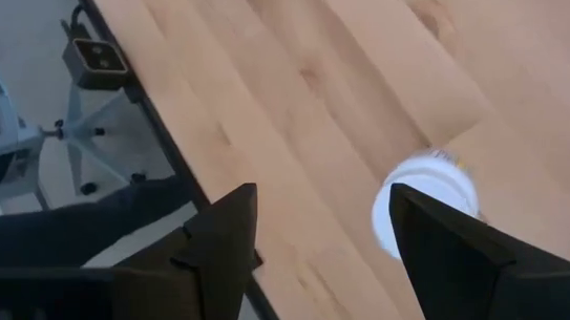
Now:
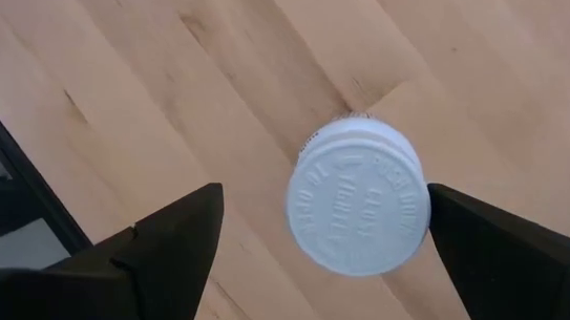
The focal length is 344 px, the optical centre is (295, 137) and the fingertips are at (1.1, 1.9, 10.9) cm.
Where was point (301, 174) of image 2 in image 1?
[382, 196]
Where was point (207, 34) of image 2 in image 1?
[318, 84]
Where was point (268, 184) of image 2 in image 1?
[360, 200]
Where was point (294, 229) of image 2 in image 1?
[376, 230]
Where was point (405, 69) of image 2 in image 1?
[478, 115]
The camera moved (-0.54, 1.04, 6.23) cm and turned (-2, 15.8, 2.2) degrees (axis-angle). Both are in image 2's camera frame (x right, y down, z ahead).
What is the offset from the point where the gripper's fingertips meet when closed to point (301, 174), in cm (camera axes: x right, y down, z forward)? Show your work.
Match in image 1: (382, 196)
Lens distortion: small
Corrected for the turn = (382, 196) rotated by (2, -15.8, -2.2) degrees = (287, 181)
Disparity in x = 287 - 301 = -14 px
Pixels from centre = 287 - 295 = -8 px
Depth = (focal length · move right - pixels from centre · move ahead) / disparity = (344 · (-0.54) - (-8) · 6.23) / (-14) = (-185.76 - (-49.84)) / (-14) = -135.92 / (-14) = 9.7 cm
Right of the camera = (x - centre x) · depth / focal length = (301 - 295) · 9.7 / 344 = 0.2 cm
Down from the camera = (y - centre y) · depth / focal length = (174 - 137) · 9.7 / 344 = 1.0 cm
Offset = (right, down, depth) - fingertips = (0.2, 1.0, 9.7) - (1.1, 1.9, 10.9) = (-0.9, -0.9, -1.2) cm
Between the fingers? maybe
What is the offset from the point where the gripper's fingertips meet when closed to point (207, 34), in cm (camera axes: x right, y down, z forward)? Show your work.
Match in image 1: (318, 84)
Lens distortion: small
Corrected for the turn = (318, 84) rotated by (2, -15.8, -2.2) degrees = (220, 71)
Disparity in y = 71 - 34 = 37 px
Pixels from centre = 71 - 137 = -66 px
Depth = (focal length · move down - pixels from centre · move ahead) / disparity = (344 · 1.04 - (-66) · 6.23) / 37 = (357.76 - (-411.18)) / 37 = 768.94 / 37 = 20.8 cm
Right of the camera = (x - centre x) · depth / focal length = (207 - 295) · 20.8 / 344 = -5.3 cm
Down from the camera = (y - centre y) · depth / focal length = (34 - 137) · 20.8 / 344 = -6.2 cm
Offset = (right, down, depth) - fingertips = (-5.3, -6.2, 20.8) - (1.1, 1.9, 10.9) = (-6.4, -8.1, 9.9) cm
Between the fingers? no
